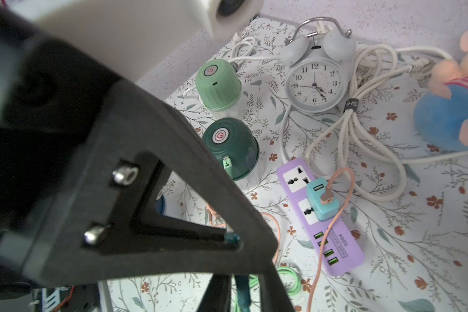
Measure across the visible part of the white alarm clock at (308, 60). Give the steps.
Real size ≈ 12.0 cm
Edge pixels: (281, 50), (351, 76)
Size in the image = sqrt((351 - 281)^2 + (76 - 50)^2) = 75 px
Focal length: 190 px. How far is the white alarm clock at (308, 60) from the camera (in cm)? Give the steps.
Distance from the camera = focal length * real size / size in the image = 190 * 12.0 / 75 = 30.4 cm
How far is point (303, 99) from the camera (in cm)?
35.4
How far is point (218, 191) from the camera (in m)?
0.07
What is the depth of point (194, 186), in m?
0.07
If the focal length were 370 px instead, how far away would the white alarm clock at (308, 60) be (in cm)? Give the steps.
Distance from the camera = focal length * real size / size in the image = 370 * 12.0 / 75 = 59.2 cm
